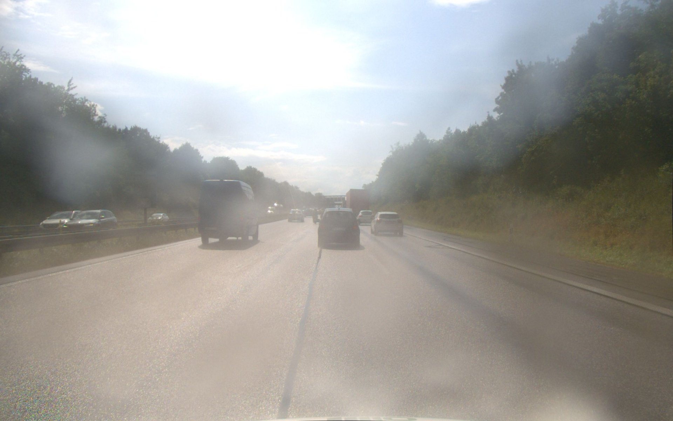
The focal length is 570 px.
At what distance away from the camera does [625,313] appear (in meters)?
8.50

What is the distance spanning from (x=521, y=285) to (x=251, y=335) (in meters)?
6.77

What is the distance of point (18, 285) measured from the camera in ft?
36.2

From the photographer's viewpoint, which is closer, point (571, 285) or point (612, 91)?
point (571, 285)

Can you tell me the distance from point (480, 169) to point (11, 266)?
56.5 meters

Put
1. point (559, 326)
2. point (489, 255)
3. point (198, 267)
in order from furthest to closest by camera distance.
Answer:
point (489, 255) > point (198, 267) > point (559, 326)

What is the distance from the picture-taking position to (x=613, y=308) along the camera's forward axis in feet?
29.0

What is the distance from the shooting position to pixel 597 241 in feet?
80.1

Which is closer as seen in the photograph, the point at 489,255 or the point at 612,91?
the point at 489,255

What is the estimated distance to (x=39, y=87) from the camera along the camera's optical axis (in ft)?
227

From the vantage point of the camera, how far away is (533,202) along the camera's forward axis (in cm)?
3841

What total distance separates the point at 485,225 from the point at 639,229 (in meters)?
19.9

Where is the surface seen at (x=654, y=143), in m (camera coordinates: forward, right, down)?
(29.06, 16.03, -3.10)

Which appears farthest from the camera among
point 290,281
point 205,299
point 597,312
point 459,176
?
point 459,176

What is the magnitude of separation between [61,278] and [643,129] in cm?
2904

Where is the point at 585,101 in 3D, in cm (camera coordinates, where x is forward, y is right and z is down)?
(3228, 1390, -575)

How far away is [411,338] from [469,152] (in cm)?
5902

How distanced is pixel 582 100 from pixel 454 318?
1311 inches

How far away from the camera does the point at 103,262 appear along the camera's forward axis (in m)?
15.6

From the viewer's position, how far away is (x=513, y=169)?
50.0 meters

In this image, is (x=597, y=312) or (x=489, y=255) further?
(x=489, y=255)

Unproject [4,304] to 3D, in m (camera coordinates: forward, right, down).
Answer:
(8.86, -5.28, 1.45)

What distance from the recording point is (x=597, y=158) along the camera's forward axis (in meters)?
33.5
